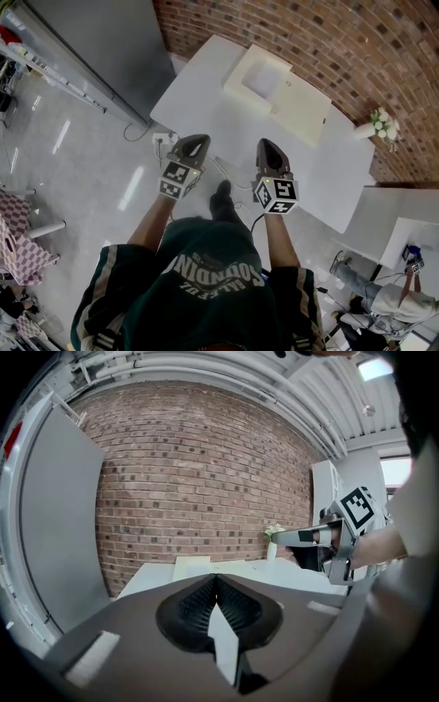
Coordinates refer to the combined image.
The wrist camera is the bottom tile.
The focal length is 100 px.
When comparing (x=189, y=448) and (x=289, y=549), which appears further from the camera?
(x=189, y=448)

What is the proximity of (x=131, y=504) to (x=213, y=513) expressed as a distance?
0.570m

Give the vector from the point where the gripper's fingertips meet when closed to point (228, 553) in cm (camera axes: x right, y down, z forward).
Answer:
(8.0, 17.6, 69.6)

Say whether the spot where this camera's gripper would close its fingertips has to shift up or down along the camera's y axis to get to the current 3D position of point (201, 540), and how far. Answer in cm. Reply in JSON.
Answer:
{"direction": "down", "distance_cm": 5.9}

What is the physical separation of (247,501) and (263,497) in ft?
0.603

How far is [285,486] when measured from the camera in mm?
941

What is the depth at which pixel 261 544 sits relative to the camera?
90.0cm

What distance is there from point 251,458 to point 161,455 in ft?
2.374

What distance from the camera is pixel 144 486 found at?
22.79 inches

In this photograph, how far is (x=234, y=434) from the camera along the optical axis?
725 mm

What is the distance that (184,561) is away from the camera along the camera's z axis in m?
0.645

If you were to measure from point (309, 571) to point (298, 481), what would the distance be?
101.0 cm

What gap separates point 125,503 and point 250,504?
93.4 cm

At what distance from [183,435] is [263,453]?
730 mm

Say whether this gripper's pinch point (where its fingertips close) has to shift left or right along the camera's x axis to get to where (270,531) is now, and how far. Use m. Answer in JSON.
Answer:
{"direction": "right", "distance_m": 0.418}

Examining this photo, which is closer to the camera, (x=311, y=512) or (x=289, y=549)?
(x=289, y=549)

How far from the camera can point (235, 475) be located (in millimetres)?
762

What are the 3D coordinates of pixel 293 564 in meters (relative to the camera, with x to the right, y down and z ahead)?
(0.690, 0.357, 0.791)

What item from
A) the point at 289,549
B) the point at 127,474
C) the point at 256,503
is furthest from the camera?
the point at 256,503

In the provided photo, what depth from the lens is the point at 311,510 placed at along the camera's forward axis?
3.770 ft

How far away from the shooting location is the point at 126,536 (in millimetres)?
569

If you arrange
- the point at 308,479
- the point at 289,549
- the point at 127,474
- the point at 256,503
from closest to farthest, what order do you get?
the point at 289,549, the point at 127,474, the point at 256,503, the point at 308,479

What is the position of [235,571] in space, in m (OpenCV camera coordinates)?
(0.119, 0.316, 0.649)

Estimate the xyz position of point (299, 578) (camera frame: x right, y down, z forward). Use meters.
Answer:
(0.561, 0.368, 0.555)

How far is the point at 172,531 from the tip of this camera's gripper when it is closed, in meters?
0.638

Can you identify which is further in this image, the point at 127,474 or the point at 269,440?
the point at 269,440

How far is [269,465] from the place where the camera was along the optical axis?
2.806ft
